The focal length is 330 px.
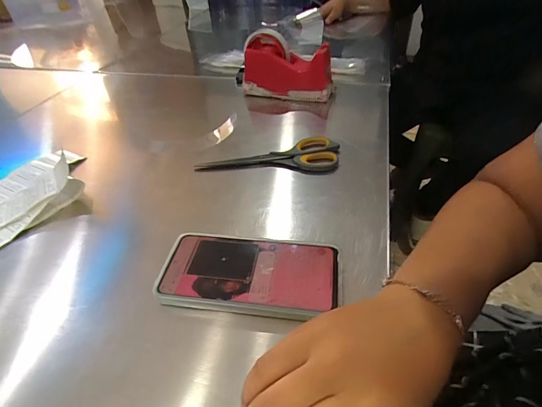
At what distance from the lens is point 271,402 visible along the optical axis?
0.558 feet

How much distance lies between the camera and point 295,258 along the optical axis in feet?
1.036

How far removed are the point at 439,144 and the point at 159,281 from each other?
1.131m

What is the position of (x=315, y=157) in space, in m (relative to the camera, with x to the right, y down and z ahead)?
(0.061, -0.063, 0.452)

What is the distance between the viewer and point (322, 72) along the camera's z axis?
63.2 cm

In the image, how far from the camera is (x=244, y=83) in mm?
646

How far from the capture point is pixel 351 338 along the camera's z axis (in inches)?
7.18

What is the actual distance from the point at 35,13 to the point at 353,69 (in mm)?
1287

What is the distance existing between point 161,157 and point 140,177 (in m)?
0.041

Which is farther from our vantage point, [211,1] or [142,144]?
[211,1]

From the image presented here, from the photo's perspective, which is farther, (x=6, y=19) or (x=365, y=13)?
(x=6, y=19)

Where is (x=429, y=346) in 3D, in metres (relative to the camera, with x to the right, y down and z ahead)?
(0.090, 0.081, 0.186)

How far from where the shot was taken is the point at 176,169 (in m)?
0.459

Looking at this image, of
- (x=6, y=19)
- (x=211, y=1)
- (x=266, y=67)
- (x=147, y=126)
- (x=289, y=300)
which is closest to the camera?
(x=289, y=300)

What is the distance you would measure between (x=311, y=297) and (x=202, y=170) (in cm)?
25.2

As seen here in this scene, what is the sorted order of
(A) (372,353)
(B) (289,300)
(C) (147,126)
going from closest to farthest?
(A) (372,353) → (B) (289,300) → (C) (147,126)

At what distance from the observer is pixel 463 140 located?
1.128 m

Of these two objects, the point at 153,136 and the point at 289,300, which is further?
the point at 153,136

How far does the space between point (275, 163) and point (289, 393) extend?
324mm

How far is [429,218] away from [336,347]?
3.619 feet

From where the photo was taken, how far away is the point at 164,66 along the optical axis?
1045 millimetres

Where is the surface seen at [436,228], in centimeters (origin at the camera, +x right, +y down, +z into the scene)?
(14.3, 2.2, 28.4)

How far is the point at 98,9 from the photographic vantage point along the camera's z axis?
1.287m
